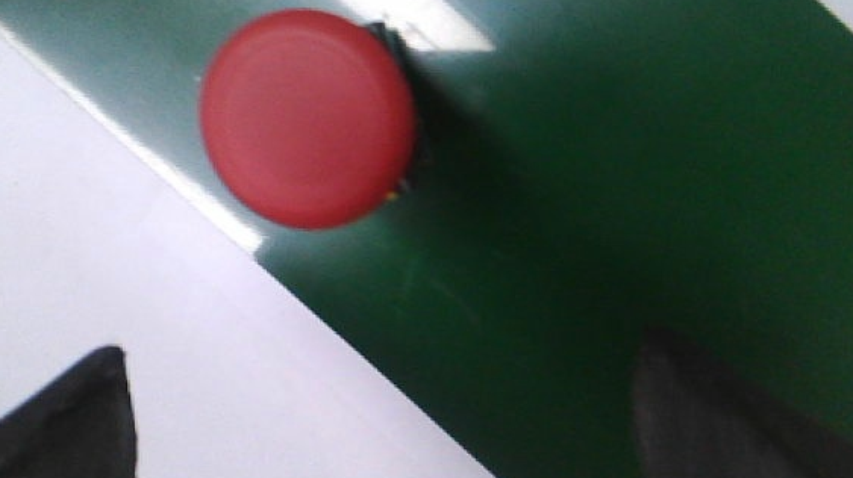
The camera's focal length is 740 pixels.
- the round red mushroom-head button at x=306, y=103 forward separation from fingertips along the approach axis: 35 millimeters
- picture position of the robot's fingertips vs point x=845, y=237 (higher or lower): lower
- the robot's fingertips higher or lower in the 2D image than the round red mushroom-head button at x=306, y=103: lower
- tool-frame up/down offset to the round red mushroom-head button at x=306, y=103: 38 millimeters up
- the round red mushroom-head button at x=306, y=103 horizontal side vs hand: left
